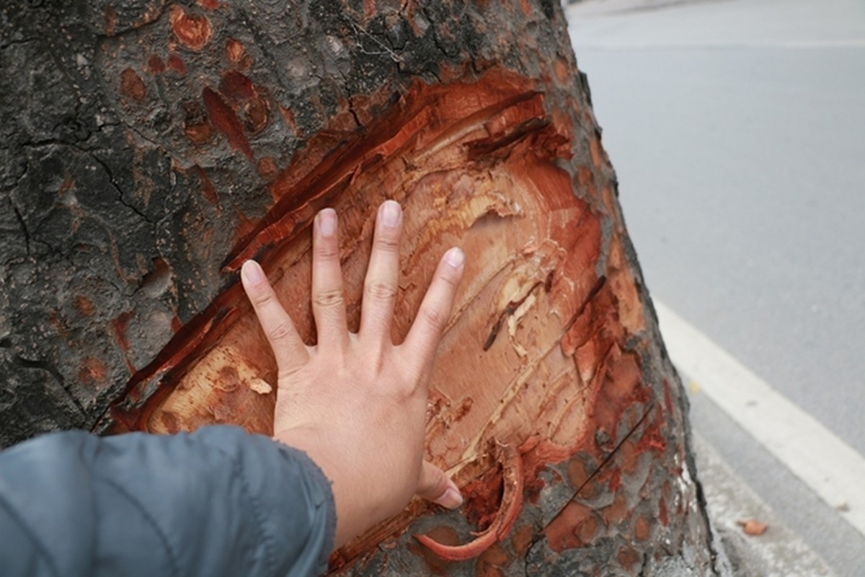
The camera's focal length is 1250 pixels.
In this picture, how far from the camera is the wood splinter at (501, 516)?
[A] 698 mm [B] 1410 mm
A
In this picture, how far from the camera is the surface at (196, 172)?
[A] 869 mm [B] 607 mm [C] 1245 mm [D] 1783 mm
B
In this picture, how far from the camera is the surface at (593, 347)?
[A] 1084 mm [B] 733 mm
B
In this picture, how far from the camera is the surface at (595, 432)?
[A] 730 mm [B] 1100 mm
A
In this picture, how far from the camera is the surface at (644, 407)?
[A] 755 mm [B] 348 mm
A
